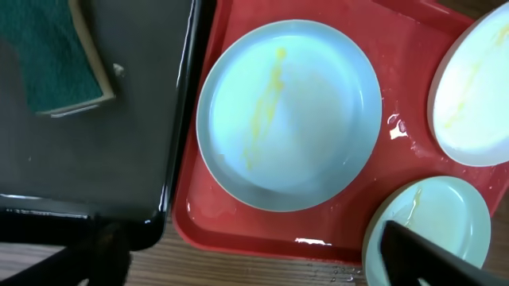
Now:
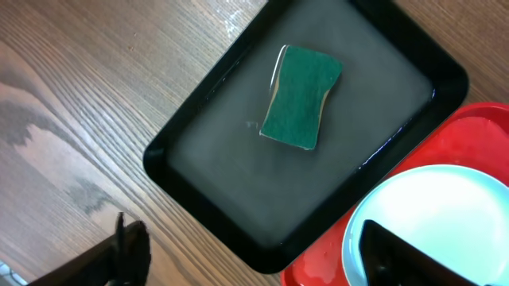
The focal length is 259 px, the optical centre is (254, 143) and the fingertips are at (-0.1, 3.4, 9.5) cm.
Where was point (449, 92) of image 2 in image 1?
out of view
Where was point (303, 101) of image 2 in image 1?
[46, 50]
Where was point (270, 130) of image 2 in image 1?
[38, 104]
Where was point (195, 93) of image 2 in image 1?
out of view
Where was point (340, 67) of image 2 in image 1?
out of view
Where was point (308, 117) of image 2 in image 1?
[69, 64]
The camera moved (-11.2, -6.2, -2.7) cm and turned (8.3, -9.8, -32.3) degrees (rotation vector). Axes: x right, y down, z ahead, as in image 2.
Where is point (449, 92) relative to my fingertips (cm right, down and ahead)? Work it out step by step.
Same point in image 1: out of view, so can't triangulate
Depth by eye ≈ 23.6 cm
Right of the camera ≈ 18.0 cm
Down from the camera ≈ -4.7 cm
Offset = (right, down, depth) - fingertips = (18.0, -4.7, 23.6) - (-0.1, 3.4, 9.5) = (18.1, -8.1, 14.1) cm
Between the fingers? no
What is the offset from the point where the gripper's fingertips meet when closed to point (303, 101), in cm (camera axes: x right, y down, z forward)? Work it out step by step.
Same point in image 1: (46, 50)
Lens distortion: small
Corrected for the turn = (46, 50) rotated by (-8.3, 9.8, 32.3) degrees = (176, 25)
Parallax in x = 176 - 303 = -127 px
Pixels from centre = 176 - 254 = -78 px
Depth = (focal length * move right - pixels from centre * move ahead) / parallax = (259 * (-11.2) - (-78) * (-2.7)) / (-127) = (-2900.8 - 210.6) / (-127) = -3111.4 / (-127) = 24.5 cm
Right of the camera = (x - centre x) * depth / focal length = (303 - 254) * 24.5 / 259 = 4.6 cm
Down from the camera = (y - centre y) * depth / focal length = (101 - 143) * 24.5 / 259 = -4.0 cm
Offset = (right, down, depth) - fingertips = (4.6, -4.0, 24.5) - (-0.1, 3.4, 9.5) = (4.7, -7.4, 15.0) cm
Between the fingers? no
